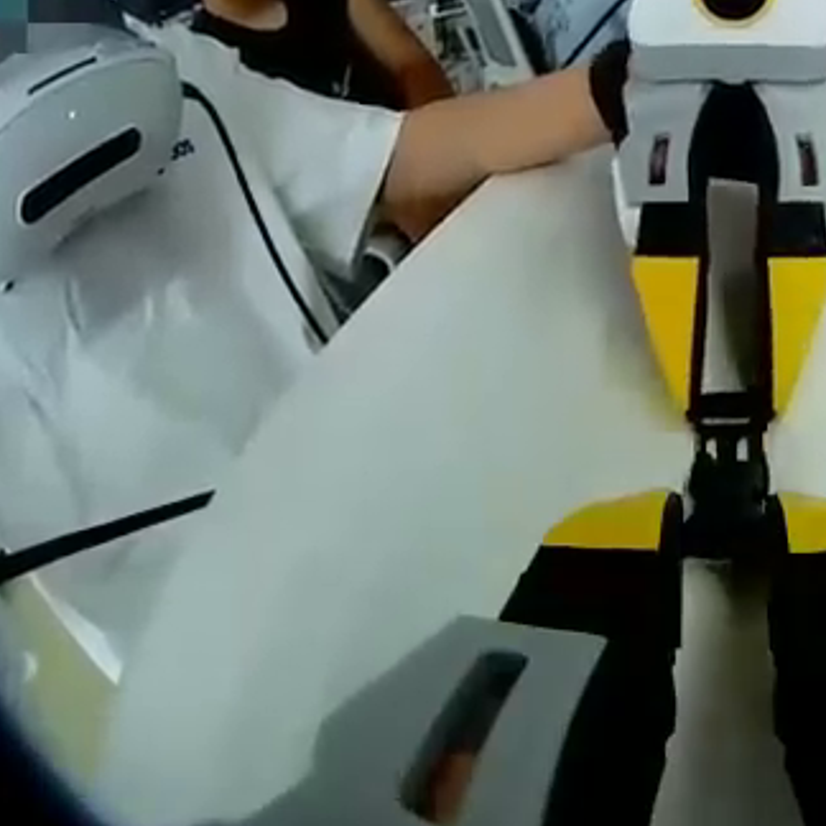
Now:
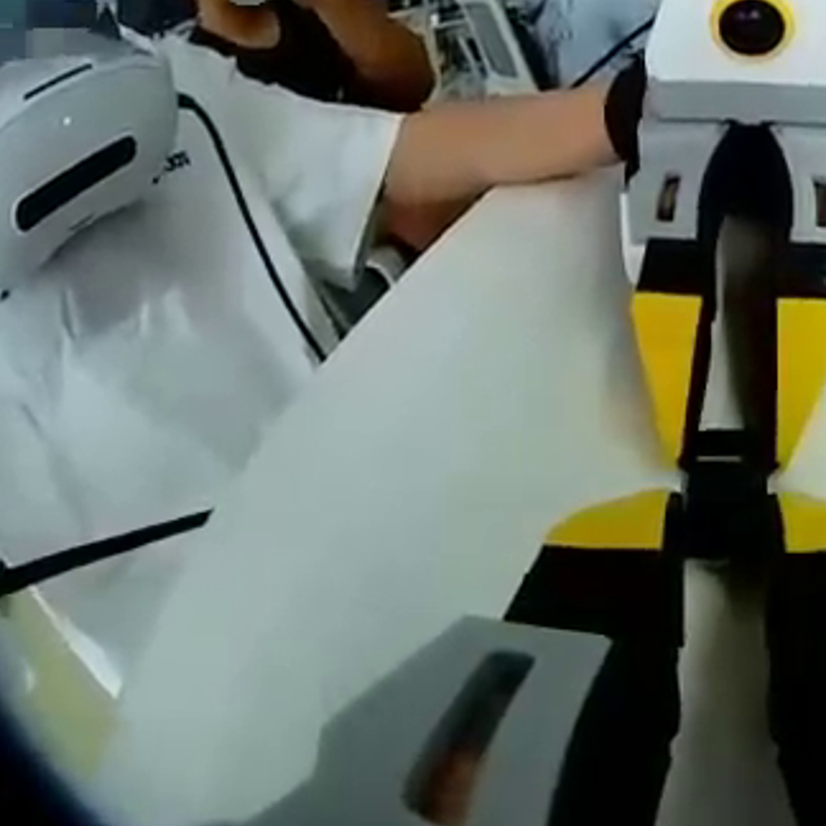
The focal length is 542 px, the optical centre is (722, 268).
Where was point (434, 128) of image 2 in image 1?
[433, 120]
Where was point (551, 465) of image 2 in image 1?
[547, 445]
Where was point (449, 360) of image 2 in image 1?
[448, 343]
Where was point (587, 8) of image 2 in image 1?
out of view
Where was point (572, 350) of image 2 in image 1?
[568, 333]
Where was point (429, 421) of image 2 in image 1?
[427, 403]
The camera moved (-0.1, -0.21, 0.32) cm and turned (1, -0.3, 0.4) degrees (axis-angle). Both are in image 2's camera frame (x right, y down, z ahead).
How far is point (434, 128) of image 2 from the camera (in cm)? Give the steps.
Match in image 1: (433, 120)
Lens distortion: too large to triangulate
Depth by eye ~ 33.7 cm
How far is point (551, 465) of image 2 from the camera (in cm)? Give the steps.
Match in image 1: (547, 445)
Lens distortion: too large to triangulate
Depth by eye ~ 14.6 cm
